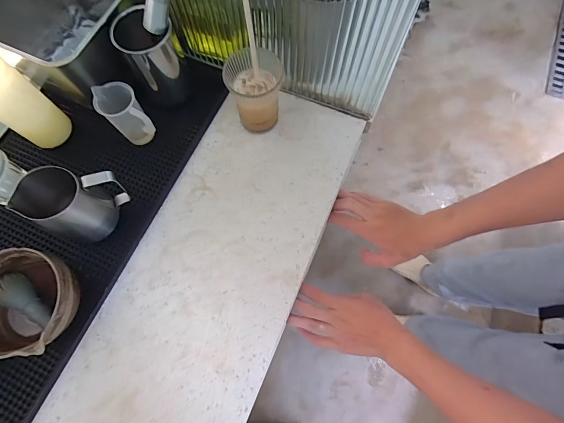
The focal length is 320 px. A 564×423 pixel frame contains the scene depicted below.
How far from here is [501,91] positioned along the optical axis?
1.379 metres

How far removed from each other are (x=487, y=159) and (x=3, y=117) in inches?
58.34

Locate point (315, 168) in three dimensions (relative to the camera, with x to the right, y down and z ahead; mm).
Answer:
(53, -69, 505)

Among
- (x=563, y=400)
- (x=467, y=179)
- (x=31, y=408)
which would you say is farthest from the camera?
(x=467, y=179)

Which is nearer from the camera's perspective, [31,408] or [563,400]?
[31,408]

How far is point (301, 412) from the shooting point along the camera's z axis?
1067 millimetres

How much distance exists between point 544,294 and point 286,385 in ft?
2.642

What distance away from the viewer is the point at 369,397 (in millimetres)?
1092

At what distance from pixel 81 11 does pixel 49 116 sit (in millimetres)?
202

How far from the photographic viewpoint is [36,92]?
0.455 metres

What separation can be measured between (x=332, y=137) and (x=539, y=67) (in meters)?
1.431

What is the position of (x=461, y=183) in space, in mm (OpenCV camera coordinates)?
(718, -111, 1271)

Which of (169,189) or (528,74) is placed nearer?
(169,189)

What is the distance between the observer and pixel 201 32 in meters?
0.513

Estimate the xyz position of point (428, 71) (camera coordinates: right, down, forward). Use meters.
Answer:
(0.649, -0.622, 1.410)

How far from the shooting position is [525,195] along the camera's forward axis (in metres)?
0.394

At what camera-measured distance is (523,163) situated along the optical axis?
1.261m

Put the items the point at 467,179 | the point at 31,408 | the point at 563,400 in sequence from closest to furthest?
the point at 31,408
the point at 563,400
the point at 467,179

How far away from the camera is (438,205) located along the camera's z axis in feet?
4.083

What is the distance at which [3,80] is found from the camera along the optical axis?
0.416 metres

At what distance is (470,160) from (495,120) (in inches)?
8.73

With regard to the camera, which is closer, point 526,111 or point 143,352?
point 143,352

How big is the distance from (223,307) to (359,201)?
0.266 metres
